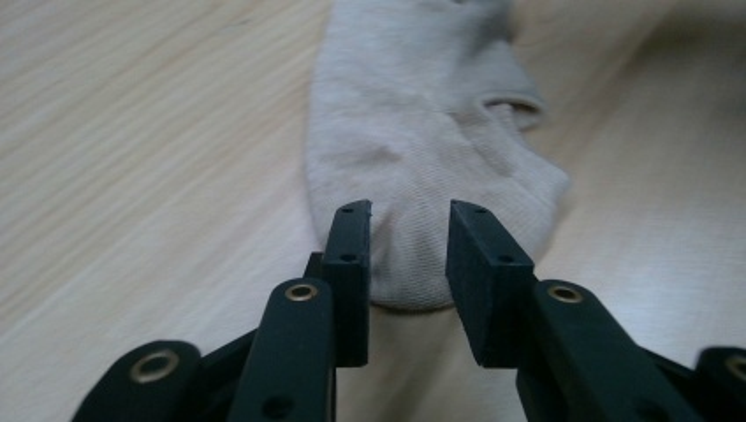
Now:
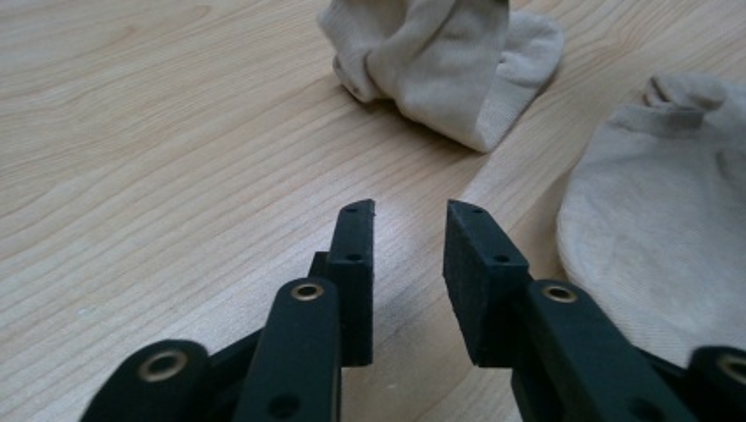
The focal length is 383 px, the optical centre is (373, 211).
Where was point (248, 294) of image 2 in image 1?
[83, 291]
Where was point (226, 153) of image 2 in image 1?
[56, 147]
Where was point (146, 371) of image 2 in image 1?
on the gripper
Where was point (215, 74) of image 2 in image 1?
[41, 60]
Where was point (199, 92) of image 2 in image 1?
[23, 83]
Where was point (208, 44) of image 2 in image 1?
[31, 27]
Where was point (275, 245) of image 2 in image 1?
[112, 234]
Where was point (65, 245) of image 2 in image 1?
out of view
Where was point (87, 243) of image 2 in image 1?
out of view
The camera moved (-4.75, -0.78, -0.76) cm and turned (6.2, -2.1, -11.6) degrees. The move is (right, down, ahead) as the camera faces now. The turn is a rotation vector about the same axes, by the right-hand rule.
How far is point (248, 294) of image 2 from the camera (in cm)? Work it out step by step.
In image 1: (83, 291)
Lens distortion: small
Without the rotation = (83, 291) rotated by (-6.2, 2.1, 11.6) degrees = (85, 273)
Shift in x = 85 - 248 = -163 px
Pixels from centre = 85 - 373 = -288 px
Depth = (focal length * move right - pixels from centre * move ahead) / shift = (383 * (-4.75) - (-288) * (-0.76)) / (-163) = (-1819.25 - 218.88) / (-163) = -2038.13 / (-163) = 12.5 cm
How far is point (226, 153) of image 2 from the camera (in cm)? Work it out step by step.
In image 1: (56, 147)
Lens distortion: small
Without the rotation = (56, 147) rotated by (-6.2, 2.1, 11.6) degrees = (99, 132)
Shift in x = 99 - 226 = -127 px
Pixels from centre = 99 - 373 = -274 px
Depth = (focal length * move right - pixels from centre * move ahead) / shift = (383 * (-4.75) - (-274) * (-0.76)) / (-127) = (-1819.25 - 208.24) / (-127) = -2027.49 / (-127) = 16.0 cm
